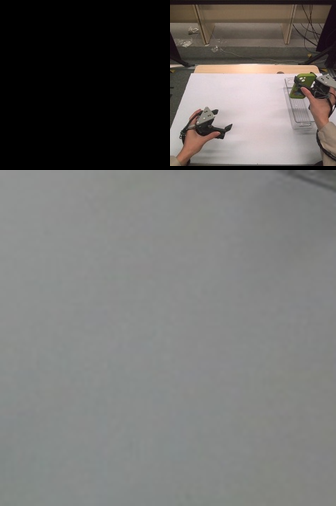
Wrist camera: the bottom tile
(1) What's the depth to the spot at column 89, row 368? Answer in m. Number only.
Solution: 0.23
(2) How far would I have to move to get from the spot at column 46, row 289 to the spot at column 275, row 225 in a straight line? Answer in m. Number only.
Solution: 0.13
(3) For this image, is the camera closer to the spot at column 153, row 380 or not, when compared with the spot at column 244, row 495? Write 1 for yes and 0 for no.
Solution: 0
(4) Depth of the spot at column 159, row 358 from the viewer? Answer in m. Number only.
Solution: 0.25
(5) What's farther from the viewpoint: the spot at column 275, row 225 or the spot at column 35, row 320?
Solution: spot at column 275, row 225
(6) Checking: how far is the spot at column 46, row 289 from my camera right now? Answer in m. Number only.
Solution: 0.27
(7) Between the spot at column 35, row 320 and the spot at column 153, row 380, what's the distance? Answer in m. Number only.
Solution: 0.06
